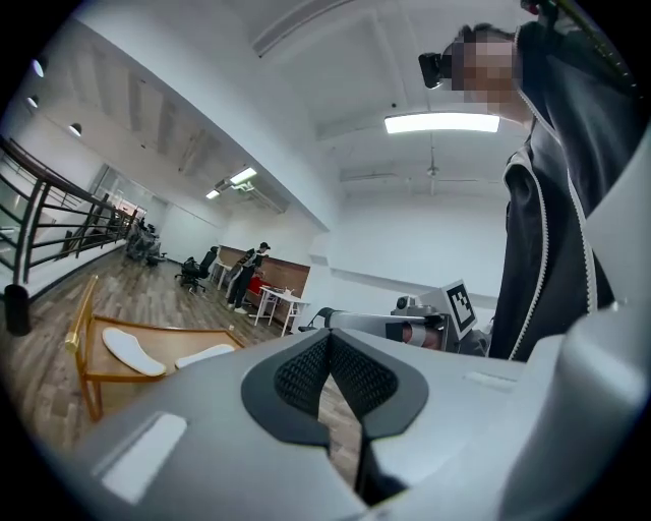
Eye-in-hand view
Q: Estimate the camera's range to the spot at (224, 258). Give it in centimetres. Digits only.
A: 499.7
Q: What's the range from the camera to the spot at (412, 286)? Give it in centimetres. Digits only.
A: 208.2
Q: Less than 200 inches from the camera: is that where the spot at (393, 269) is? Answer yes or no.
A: Yes.
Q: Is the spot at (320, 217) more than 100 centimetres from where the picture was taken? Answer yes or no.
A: Yes.
